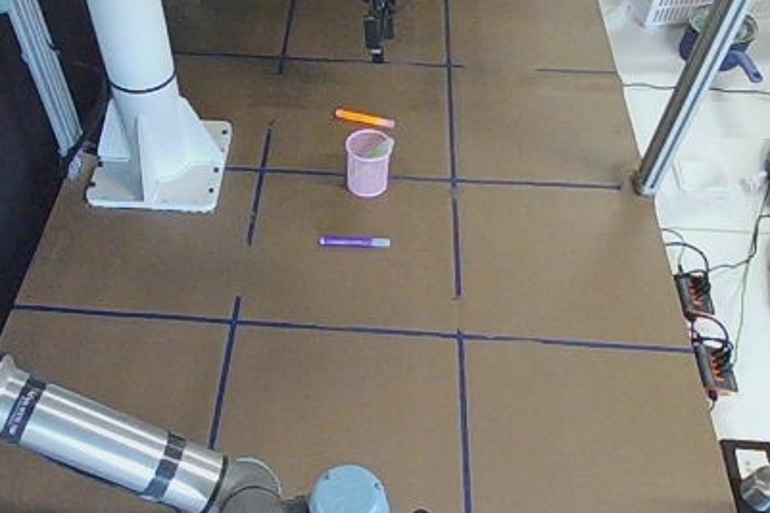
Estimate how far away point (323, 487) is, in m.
0.703
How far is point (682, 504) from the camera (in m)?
1.059
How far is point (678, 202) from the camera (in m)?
1.572
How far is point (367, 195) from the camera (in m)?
1.436
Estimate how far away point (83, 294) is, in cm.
129.1
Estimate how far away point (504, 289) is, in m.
1.298
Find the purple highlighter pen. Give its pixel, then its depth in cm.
(327, 239), 136.6 cm
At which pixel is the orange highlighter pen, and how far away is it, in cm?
(381, 122), 156.9 cm
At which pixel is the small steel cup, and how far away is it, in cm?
(765, 487), 108.3 cm
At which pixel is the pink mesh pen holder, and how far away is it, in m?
(367, 162), 1.389 m
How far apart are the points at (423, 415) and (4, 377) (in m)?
0.646
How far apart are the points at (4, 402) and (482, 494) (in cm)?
67.7
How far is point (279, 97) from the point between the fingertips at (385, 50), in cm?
30.2
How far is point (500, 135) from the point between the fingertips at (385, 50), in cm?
31.9
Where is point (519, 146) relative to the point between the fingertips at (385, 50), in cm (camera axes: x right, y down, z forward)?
29.7, 16.5, 9.9
